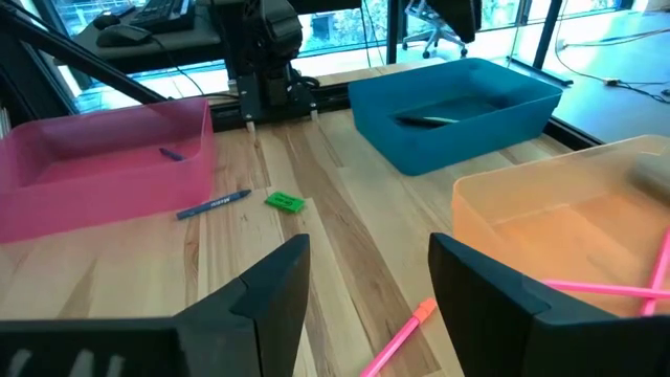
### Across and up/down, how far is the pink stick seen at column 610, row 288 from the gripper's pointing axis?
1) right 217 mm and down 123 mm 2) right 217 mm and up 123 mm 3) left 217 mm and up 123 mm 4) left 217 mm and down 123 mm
1) right 217 mm and down 123 mm

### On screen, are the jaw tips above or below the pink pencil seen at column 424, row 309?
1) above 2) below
1) above

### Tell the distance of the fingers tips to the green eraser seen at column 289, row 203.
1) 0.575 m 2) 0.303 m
2) 0.303 m

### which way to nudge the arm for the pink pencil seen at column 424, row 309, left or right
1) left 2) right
2) right

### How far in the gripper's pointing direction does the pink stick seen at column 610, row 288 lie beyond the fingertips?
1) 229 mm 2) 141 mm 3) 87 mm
2) 141 mm

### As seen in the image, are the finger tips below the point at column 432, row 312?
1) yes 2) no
2) no

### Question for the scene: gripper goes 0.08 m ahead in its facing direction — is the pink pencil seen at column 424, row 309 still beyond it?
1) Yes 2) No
1) Yes

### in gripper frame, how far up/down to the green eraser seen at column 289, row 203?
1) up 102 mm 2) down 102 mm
2) down 102 mm

